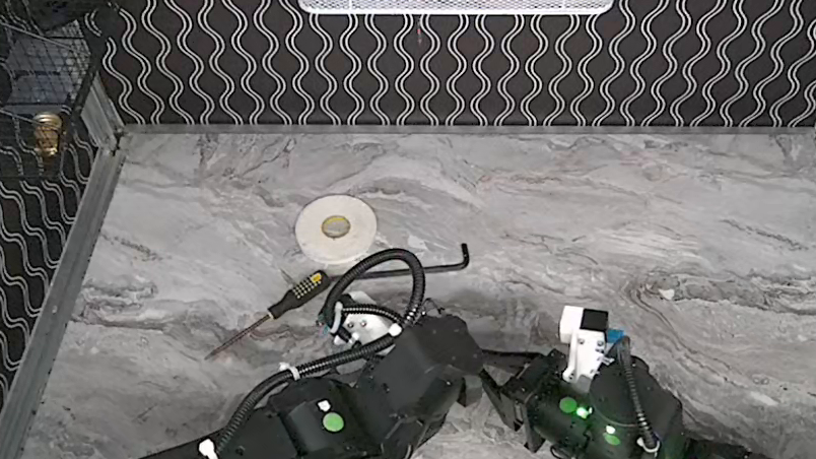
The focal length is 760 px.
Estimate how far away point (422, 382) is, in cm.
55.7
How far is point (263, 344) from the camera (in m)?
0.986
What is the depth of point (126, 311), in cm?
101.7
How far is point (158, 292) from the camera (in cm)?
103.6
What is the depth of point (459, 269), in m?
1.059
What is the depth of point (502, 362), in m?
0.755
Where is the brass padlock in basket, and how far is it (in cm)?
(45, 121), 82.6 cm
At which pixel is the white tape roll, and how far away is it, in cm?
(331, 230), 109.2 cm
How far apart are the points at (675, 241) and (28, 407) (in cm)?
89.4
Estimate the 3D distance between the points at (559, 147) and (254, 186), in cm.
48.0
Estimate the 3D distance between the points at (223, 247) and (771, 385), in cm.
75.9
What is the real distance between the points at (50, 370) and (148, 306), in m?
0.140
